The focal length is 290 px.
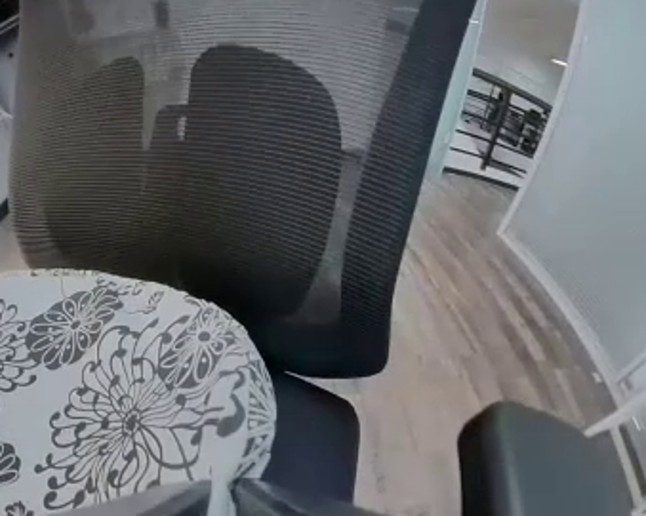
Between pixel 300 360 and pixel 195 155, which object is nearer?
pixel 195 155

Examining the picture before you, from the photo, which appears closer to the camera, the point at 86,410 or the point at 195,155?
the point at 86,410

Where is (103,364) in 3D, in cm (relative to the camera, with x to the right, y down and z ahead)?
(-13.9, 6.3, 14.0)

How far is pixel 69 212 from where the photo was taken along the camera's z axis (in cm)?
24.3

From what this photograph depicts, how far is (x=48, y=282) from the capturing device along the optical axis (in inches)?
7.00

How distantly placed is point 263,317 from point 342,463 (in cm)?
15.8

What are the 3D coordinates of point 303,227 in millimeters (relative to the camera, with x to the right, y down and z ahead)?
(-15, -25, 240)

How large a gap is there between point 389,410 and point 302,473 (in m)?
0.65

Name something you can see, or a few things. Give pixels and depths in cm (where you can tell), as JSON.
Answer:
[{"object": "cushion", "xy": [58, 389], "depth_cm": 12.3}, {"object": "mesh backrest", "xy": [239, 103]}]

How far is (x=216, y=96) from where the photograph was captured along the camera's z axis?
224 millimetres

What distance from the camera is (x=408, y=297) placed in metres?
1.20

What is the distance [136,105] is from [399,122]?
21.8 centimetres

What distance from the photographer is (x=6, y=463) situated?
7.4 cm

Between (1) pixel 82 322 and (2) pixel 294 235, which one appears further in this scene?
(2) pixel 294 235

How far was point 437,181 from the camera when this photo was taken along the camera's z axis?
2492 mm

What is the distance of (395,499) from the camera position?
565mm

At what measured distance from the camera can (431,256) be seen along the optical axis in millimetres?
1501

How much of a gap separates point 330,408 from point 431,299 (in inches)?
41.11
